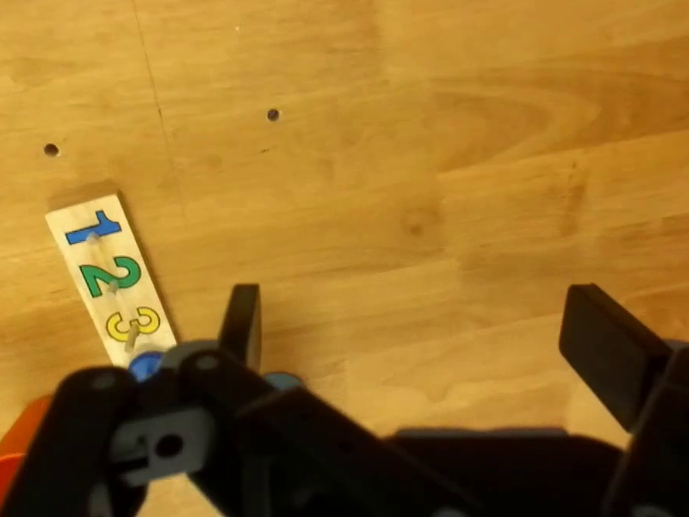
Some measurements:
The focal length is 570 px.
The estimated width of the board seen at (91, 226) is 5.5 centimeters.
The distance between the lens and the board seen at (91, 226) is 41.9 centimeters.
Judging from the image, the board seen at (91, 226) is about 13.4 centimeters long.
